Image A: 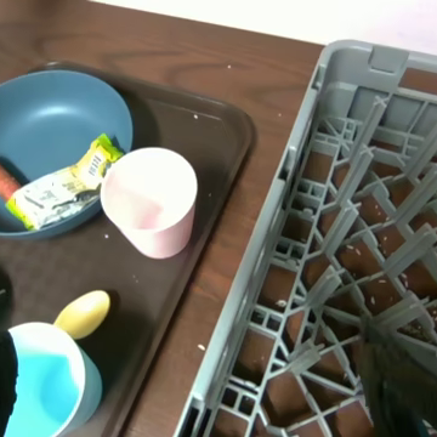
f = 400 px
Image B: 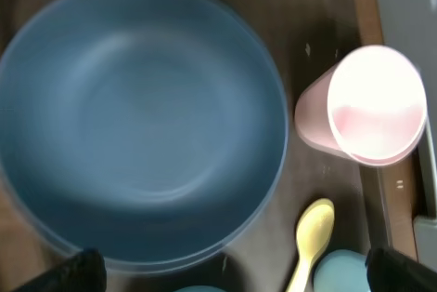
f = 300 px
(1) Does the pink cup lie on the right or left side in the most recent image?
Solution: right
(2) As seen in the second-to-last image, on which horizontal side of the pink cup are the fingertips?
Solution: right
